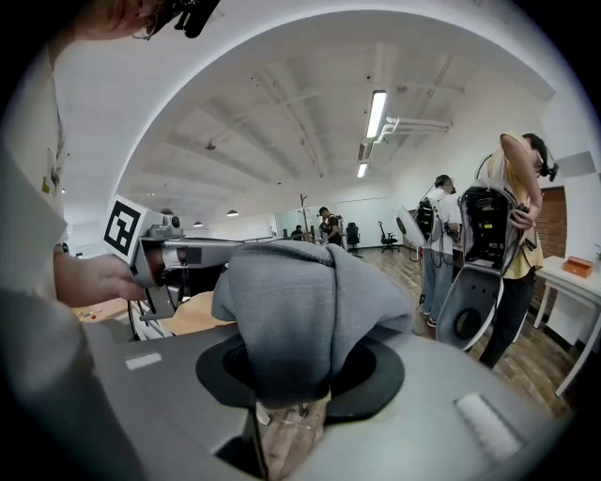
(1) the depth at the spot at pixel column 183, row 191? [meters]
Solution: Estimated at 4.886 m.
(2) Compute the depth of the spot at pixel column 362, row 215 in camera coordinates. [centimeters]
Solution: 583.4 cm from the camera.
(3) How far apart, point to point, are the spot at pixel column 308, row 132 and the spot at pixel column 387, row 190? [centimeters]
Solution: That's roughly 414.0 cm.
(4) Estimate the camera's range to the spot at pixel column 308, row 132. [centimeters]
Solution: About 303.6 cm.
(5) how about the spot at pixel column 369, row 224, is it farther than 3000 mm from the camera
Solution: yes
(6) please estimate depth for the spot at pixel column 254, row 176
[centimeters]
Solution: 555.1 cm or so.
